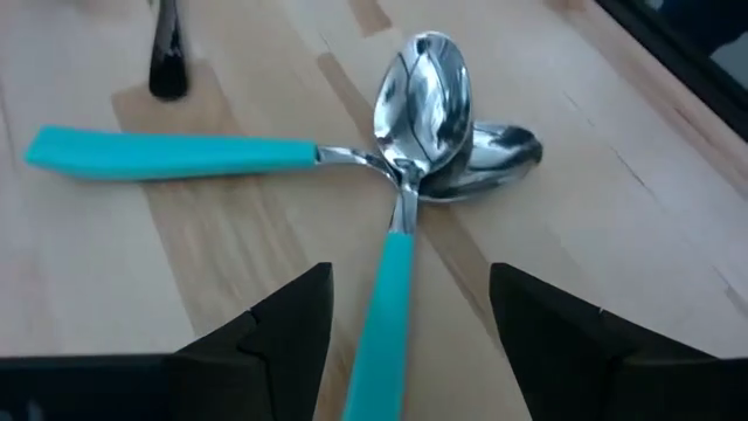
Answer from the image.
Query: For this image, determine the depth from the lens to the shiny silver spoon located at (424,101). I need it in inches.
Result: 5 inches
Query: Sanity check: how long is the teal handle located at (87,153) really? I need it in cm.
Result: 11 centimeters
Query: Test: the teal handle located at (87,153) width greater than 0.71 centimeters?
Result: Yes
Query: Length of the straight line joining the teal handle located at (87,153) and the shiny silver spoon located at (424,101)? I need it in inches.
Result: 5 inches
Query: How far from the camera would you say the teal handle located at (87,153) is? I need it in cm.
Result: 14 centimeters
